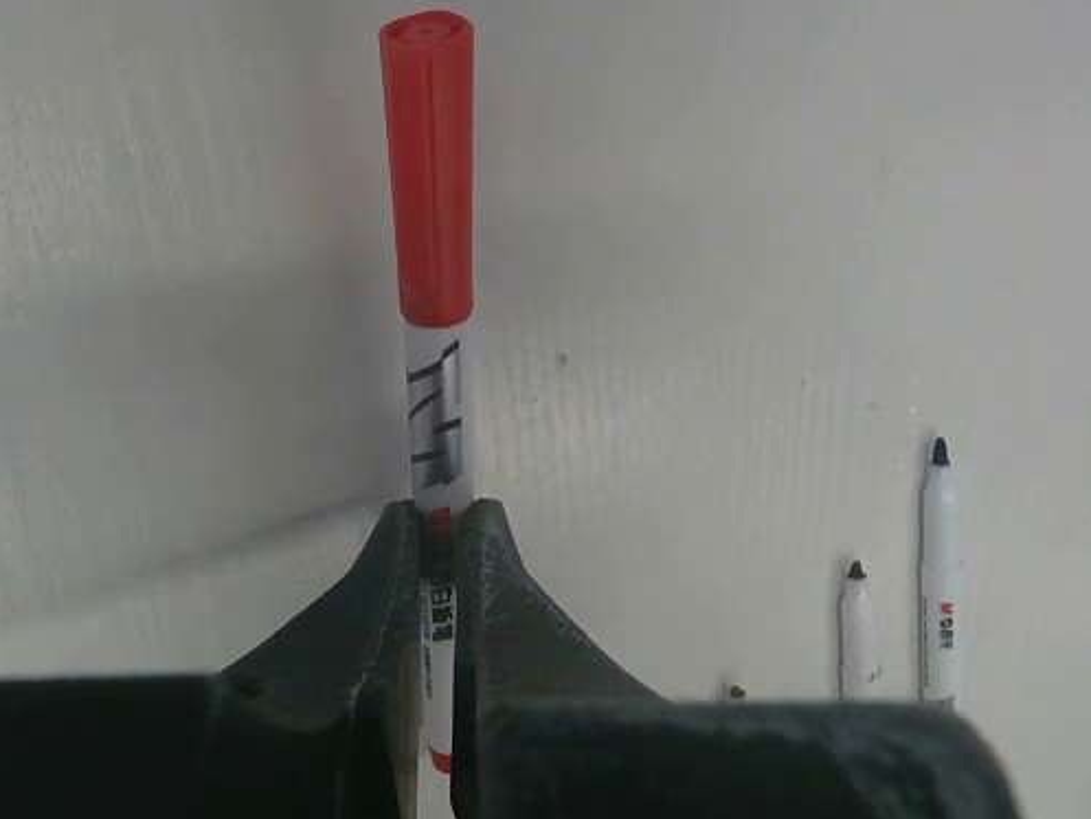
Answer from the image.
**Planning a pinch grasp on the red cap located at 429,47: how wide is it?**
It measures about 1.1 cm.

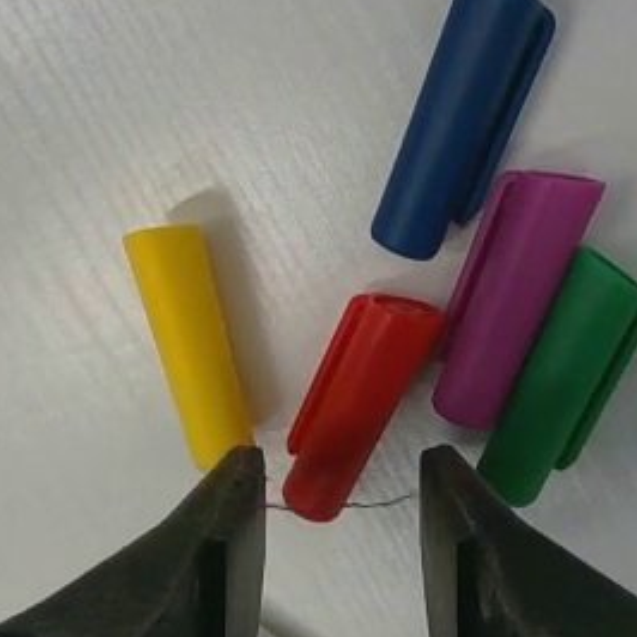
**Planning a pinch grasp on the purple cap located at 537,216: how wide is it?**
It measures about 1.4 cm.

